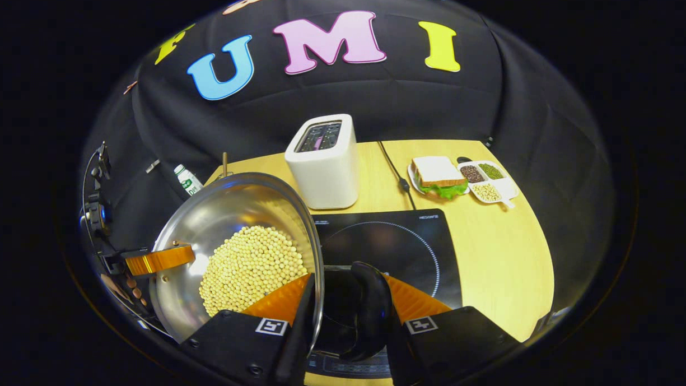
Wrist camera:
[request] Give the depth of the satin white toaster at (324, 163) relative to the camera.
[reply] Depth: 303 millimetres.
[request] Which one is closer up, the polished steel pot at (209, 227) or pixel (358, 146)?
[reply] The polished steel pot at (209, 227) is the nearer one.
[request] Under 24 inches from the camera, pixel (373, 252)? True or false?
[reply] True.
